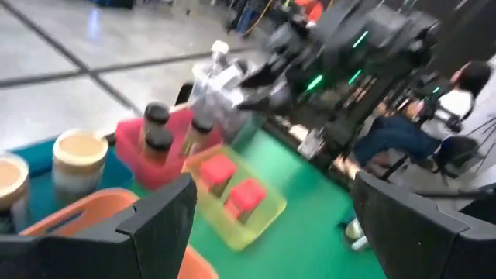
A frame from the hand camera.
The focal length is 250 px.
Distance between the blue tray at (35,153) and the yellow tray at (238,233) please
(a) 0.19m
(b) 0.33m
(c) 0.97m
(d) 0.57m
b
